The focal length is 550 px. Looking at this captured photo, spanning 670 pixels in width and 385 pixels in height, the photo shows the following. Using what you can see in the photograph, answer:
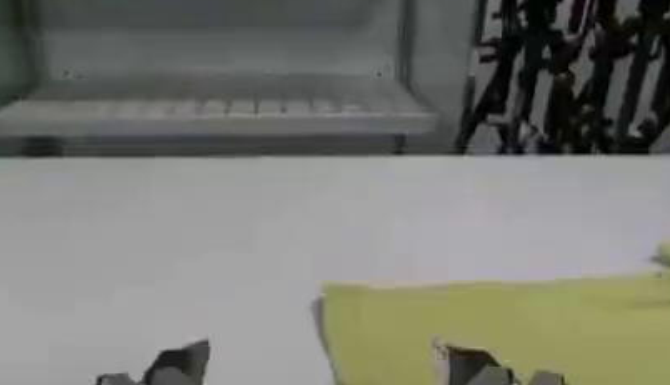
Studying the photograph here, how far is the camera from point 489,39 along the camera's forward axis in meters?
1.41

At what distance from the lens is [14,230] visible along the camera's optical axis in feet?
1.48

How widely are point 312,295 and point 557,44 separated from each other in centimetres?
98.1

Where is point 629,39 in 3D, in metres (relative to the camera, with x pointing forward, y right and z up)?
(1.286, 0.648, 0.337)

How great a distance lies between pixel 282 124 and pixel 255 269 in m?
0.69

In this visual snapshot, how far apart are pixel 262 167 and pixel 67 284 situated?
282 millimetres

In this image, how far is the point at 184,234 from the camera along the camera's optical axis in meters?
0.46

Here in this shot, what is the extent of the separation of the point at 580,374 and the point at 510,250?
0.492 feet

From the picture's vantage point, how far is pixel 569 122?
3.793 feet

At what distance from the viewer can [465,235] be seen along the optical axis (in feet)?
1.59

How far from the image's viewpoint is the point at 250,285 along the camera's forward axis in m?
0.39

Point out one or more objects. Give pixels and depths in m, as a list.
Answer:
- T-shirt [555, 357]: 0.336 m

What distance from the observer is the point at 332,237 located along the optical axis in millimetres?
471

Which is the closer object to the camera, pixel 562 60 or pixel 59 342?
pixel 59 342

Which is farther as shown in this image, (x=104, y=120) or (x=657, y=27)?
(x=657, y=27)

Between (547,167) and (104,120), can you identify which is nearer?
(547,167)

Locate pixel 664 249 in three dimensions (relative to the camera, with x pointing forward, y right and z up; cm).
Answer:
(46.7, 26.7, -4.7)

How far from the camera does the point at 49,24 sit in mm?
1308
